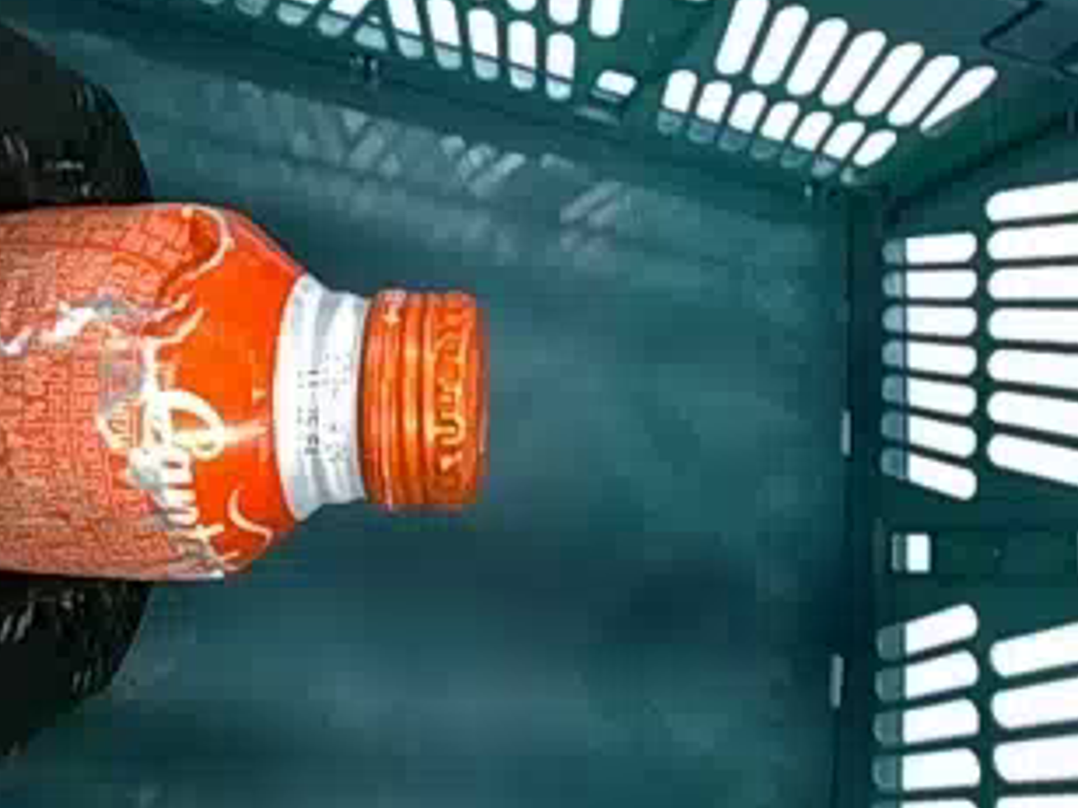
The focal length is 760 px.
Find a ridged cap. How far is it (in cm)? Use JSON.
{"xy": [428, 397], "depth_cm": 13.6}
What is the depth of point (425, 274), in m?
0.27
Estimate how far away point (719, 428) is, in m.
0.28
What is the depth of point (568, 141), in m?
0.29
